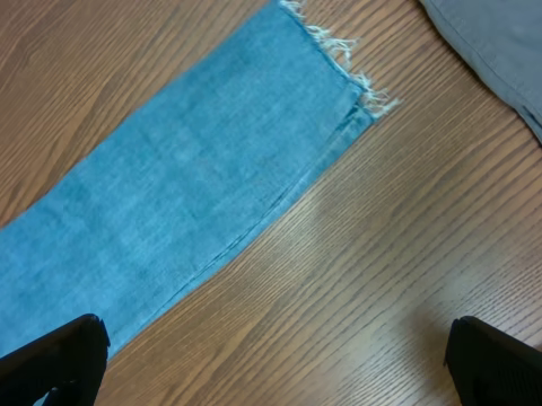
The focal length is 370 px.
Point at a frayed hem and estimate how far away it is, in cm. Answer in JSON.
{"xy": [378, 103], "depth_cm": 33.2}
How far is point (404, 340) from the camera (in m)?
0.35
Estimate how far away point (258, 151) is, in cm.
35.5
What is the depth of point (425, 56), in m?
0.32
